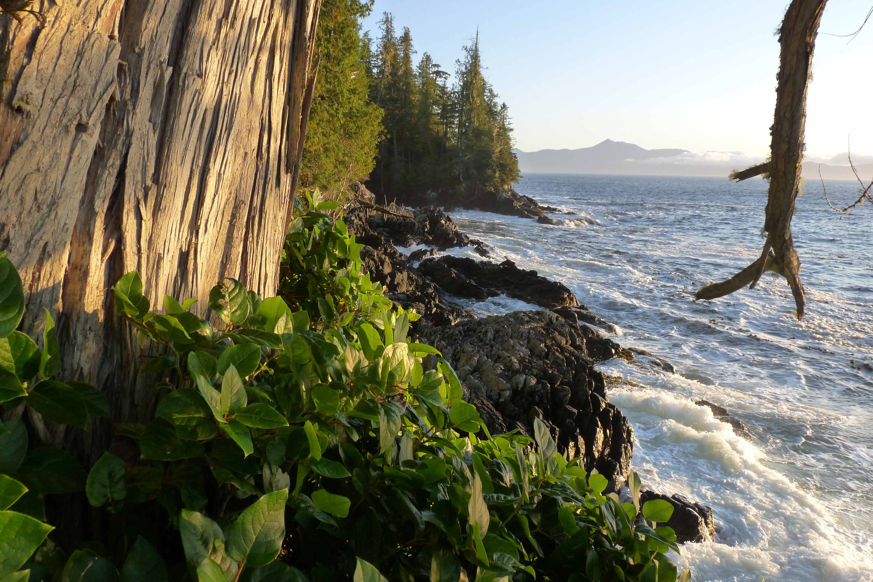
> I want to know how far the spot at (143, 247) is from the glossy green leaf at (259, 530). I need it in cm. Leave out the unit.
32.5
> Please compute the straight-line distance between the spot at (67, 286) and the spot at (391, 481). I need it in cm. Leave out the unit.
38.6
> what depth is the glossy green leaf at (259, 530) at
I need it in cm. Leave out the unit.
54.5
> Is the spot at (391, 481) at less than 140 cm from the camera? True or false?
true
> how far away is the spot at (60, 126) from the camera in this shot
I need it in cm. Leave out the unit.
61.2
